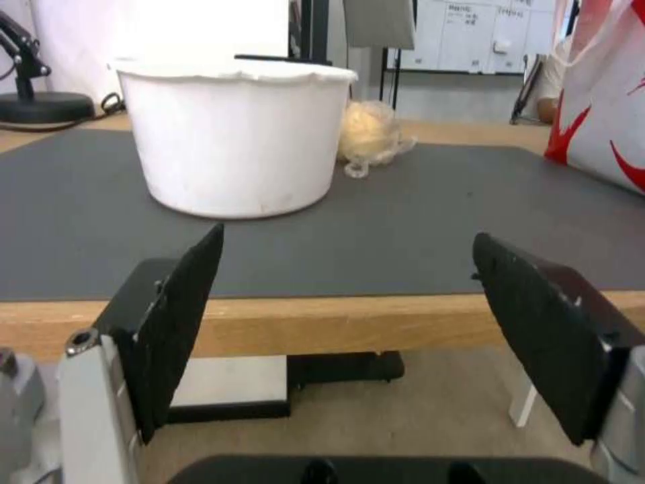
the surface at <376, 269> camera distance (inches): 9.5
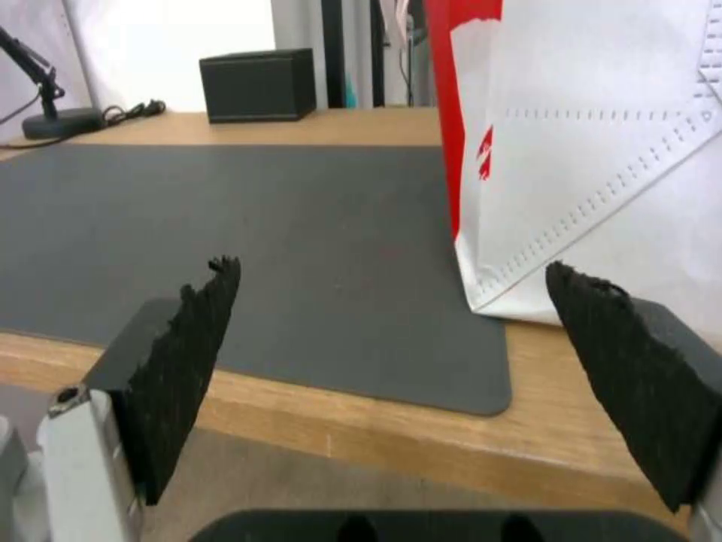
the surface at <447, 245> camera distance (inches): 12.8
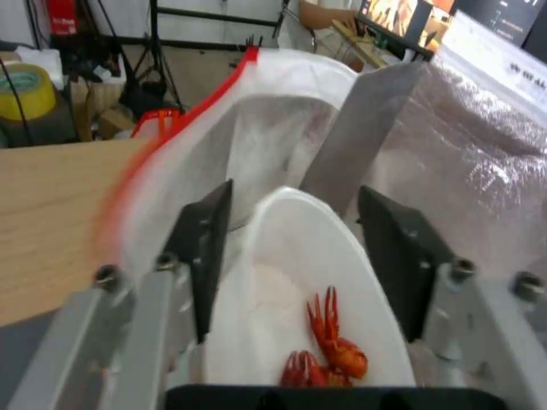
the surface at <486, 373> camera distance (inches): 2.5
